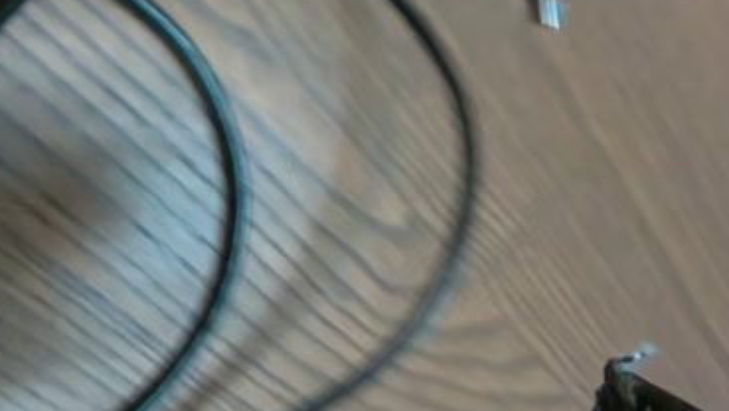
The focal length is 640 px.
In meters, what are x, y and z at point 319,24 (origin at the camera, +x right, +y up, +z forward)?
(-0.014, 0.055, 0.192)

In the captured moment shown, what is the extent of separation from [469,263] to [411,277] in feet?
0.093

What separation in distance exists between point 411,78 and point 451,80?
0.061 feet

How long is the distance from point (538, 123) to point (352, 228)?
0.096 metres

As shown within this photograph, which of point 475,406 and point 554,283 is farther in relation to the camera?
point 554,283

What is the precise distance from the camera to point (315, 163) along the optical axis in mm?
198

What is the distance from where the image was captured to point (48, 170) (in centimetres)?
15.0

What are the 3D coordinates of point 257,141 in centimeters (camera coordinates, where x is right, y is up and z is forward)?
(-3.1, 1.9, 18.5)

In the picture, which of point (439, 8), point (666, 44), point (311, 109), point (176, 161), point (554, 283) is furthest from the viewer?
point (666, 44)

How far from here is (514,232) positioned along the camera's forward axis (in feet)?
0.857

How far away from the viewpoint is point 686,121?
1.083 ft

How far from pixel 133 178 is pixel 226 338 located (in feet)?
0.184

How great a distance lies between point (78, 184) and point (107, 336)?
0.137ft

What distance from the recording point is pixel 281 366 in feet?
0.663

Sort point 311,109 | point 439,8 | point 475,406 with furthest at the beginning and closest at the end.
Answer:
point 475,406
point 439,8
point 311,109

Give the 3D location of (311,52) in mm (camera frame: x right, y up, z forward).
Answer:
(-16, 46, 192)

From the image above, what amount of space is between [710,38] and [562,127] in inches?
4.72

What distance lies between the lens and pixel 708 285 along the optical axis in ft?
1.202

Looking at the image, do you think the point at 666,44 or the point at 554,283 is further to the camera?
the point at 666,44

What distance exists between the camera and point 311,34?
0.626 feet

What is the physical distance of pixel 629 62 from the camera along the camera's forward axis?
0.294 m

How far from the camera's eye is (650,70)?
1.000 feet

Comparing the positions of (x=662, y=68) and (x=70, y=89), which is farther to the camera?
(x=662, y=68)
